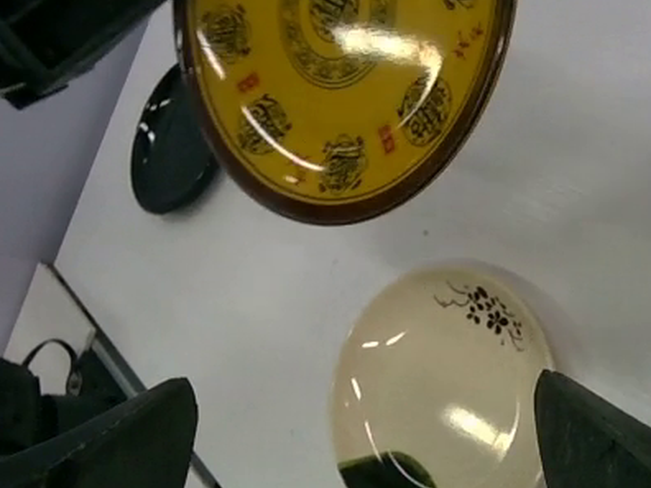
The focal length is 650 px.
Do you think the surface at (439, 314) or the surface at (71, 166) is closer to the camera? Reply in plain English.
The surface at (439, 314) is closer to the camera.

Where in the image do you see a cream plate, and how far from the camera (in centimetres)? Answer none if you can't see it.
(441, 403), 35.5 cm

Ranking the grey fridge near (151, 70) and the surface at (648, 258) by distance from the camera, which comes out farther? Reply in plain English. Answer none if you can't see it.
none

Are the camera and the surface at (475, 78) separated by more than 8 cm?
Yes.

